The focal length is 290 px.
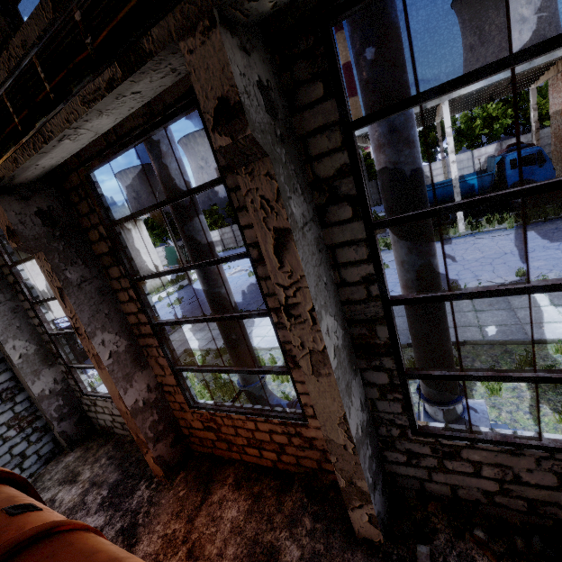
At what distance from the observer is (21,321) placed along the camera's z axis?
784 centimetres

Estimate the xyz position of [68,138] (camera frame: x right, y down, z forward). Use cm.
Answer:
(-263, -177, 356)

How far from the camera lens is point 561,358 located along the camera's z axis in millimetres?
6835

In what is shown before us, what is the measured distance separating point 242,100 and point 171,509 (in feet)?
23.3

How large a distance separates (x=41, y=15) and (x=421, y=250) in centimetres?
503

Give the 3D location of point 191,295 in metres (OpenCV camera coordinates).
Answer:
(-7.76, 1.27, 24.90)

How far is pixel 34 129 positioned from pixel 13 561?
509 cm

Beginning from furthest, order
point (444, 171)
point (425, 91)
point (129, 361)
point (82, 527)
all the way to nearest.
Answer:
1. point (444, 171)
2. point (129, 361)
3. point (82, 527)
4. point (425, 91)

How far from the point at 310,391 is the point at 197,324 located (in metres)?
14.7

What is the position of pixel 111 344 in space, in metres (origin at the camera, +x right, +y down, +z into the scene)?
(-3.34, 1.25, 5.65)

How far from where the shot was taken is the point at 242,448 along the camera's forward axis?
19.7 ft

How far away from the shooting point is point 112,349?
5.65m

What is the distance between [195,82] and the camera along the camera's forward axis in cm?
243

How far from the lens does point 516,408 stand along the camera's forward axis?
599cm

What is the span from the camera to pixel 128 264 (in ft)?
17.9

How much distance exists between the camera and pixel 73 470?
764 centimetres

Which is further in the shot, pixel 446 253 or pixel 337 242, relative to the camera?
pixel 446 253

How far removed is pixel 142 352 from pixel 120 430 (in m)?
3.92

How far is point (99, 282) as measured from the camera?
18.4ft

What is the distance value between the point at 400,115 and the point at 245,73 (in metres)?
2.14

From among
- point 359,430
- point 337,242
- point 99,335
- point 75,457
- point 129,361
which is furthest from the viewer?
point 75,457

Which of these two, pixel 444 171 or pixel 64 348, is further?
pixel 444 171

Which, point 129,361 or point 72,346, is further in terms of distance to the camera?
point 72,346
